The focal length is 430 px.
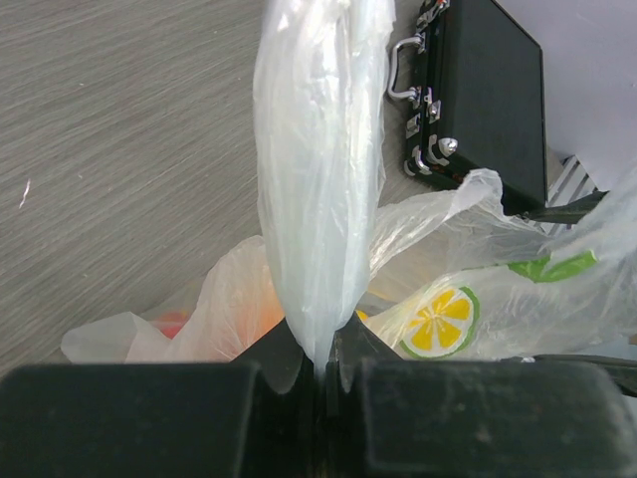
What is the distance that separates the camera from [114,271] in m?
0.36

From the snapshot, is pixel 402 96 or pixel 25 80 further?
pixel 402 96

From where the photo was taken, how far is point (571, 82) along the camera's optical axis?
677 millimetres

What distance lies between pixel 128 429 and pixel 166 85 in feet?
1.48

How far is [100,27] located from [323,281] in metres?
0.43

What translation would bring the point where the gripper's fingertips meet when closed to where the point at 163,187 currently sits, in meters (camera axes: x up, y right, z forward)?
(0.066, -0.143, 0.251)

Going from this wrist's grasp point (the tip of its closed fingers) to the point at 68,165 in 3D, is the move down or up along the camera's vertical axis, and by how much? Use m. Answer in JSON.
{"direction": "up", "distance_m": 0.081}

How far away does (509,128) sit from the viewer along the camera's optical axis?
1.829 ft

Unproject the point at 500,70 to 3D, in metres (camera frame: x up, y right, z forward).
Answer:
(0.230, 0.247, 0.577)

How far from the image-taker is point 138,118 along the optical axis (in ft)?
1.33

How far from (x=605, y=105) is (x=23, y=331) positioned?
0.81 metres

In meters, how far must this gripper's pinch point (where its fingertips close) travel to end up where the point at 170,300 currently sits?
0.27

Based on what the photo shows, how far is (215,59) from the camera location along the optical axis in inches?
18.17

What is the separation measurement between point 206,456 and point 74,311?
365 millimetres

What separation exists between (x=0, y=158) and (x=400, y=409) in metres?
0.41

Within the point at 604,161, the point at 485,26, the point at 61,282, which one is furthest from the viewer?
the point at 604,161

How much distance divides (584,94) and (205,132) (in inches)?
23.83

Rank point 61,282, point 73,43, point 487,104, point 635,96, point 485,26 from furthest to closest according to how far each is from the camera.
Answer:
point 635,96
point 485,26
point 487,104
point 73,43
point 61,282

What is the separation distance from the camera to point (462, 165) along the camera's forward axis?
504 mm

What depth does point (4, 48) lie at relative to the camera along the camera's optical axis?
14.46 inches

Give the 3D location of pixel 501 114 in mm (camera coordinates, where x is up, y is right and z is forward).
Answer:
(163, 238, 552)

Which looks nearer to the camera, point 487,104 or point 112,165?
point 112,165

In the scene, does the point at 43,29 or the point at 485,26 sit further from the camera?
the point at 485,26

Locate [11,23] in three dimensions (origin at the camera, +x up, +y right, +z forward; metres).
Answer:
(0.186, -0.266, 0.375)

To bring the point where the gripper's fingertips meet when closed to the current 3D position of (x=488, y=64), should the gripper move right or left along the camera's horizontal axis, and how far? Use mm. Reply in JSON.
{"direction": "right", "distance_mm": 224}

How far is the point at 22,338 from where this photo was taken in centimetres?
32.2

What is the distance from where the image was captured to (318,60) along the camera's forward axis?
0.10 m
